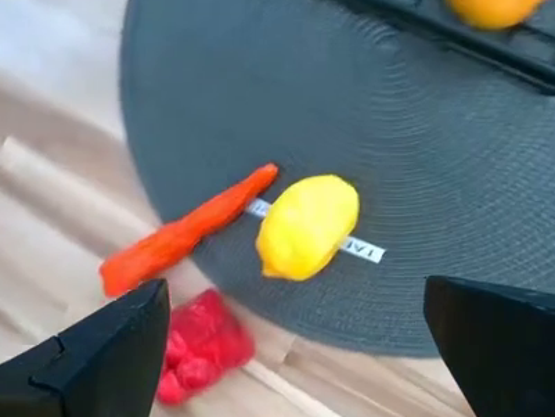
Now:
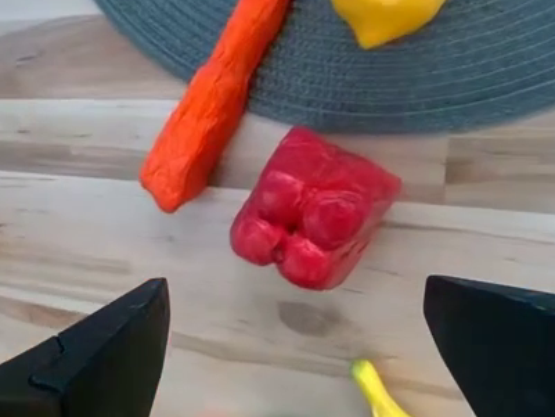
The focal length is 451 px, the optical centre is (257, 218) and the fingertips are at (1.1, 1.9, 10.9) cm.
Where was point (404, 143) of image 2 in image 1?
[270, 327]
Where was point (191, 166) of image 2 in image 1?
[136, 279]
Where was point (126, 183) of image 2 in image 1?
[89, 255]
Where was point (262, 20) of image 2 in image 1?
[218, 218]
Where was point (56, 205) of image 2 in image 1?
[31, 240]
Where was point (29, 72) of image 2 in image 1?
[59, 146]
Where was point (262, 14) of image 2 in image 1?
[219, 215]
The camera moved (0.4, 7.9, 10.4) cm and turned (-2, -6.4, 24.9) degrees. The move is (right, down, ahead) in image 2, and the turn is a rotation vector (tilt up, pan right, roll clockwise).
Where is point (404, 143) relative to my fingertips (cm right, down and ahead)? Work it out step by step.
Same point in image 1: (270, 327)
Lens distortion: small
With the camera's turn undone = (270, 327) rotated by (2, 6.4, -24.9) degrees = (361, 286)
Parallax in y = 286 - 143 = 143 px
Pixels from centre = 286 - 218 = 68 px
Depth = (focal length * move down - pixels from centre * move ahead) / parallax = (451 * 7.9 - 68 * 10.4) / 143 = (3562.9 - 707.2) / 143 = 2855.7 / 143 = 20.0 cm
Right of the camera = (x - centre x) * depth / focal length = (404 - 257) * 20.0 / 451 = 6.5 cm
Down from the camera = (y - centre y) * depth / focal length = (143 - 218) * 20.0 / 451 = -3.3 cm
Offset = (right, down, depth) - fingertips = (6.5, -3.3, 20.0) - (1.1, 1.9, 10.9) = (5.4, -5.2, 9.1) cm
Between the fingers? no
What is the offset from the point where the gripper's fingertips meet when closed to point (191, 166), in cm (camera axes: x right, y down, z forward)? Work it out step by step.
Same point in image 1: (136, 279)
Lens distortion: small
With the camera's turn undone = (136, 279) rotated by (2, 6.4, -24.9) degrees = (220, 296)
Parallax in y = 296 - 166 = 130 px
Pixels from centre = 296 - 218 = 78 px
Depth = (focal length * move down - pixels from centre * move ahead) / parallax = (451 * 7.9 - 78 * 10.4) / 130 = (3562.9 - 811.2) / 130 = 2751.7 / 130 = 21.2 cm
Right of the camera = (x - centre x) * depth / focal length = (191 - 257) * 21.2 / 451 = -3.1 cm
Down from the camera = (y - centre y) * depth / focal length = (166 - 218) * 21.2 / 451 = -2.4 cm
Offset = (right, down, depth) - fingertips = (-3.1, -2.4, 21.2) - (1.1, 1.9, 10.9) = (-4.2, -4.3, 10.3) cm
Between the fingers? no
